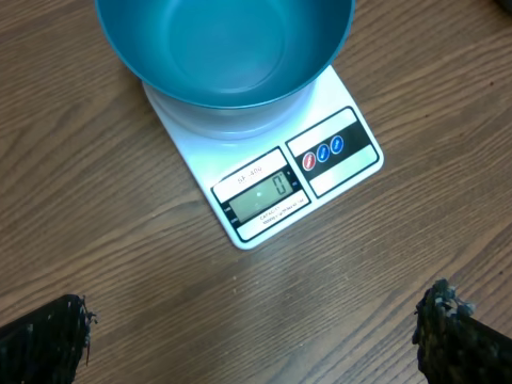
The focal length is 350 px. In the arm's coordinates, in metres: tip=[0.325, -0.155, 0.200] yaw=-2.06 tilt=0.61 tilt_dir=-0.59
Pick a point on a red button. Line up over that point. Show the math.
Red button: pixel (310, 159)
Spot straight below the gripper: (238, 268)
Error right in the picture ~ 0.060 m
Error up in the picture ~ 0.092 m
Picture right, in the arm's axes = (cos(yaw), sin(yaw)) = (cos(-2.06), sin(-2.06)) = (-0.470, -0.883)
Picture up, in the arm's axes = (-sin(yaw), cos(yaw)) = (0.883, -0.470)
Move = error right * picture right + error up * picture up = 0.060 * (-0.470, -0.883) + 0.092 * (0.883, -0.470) = (0.053, -0.096) m
Goal = tip + move = (0.325, -0.155) + (0.053, -0.096) = (0.378, -0.251) m
Length of the move = sqrt(0.053**2 + (-0.096)**2) = 0.110 m
Lined up already (within 0.02 m)? 0.110 >= 0.02, so no
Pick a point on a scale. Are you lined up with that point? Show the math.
Scale: pixel (280, 155)
Spot straight below the gripper: (238, 268)
Error right in the picture ~ 0.033 m
Error up in the picture ~ 0.093 m
Picture right, in the arm's axes = (cos(yaw), sin(yaw)) = (cos(-2.06), sin(-2.06)) = (-0.470, -0.883)
Picture up, in the arm's axes = (-sin(yaw), cos(yaw)) = (0.883, -0.470)
Move = error right * picture right + error up * picture up = 0.033 * (-0.470, -0.883) + 0.093 * (0.883, -0.470) = (0.067, -0.073) m
Goal = tip + move = (0.325, -0.155) + (0.067, -0.073) = (0.392, -0.228) m
Length of the move = sqrt(0.067**2 + (-0.073)**2) = 0.099 m
Lined up (within 0.02 m)? 0.099 >= 0.02, so no
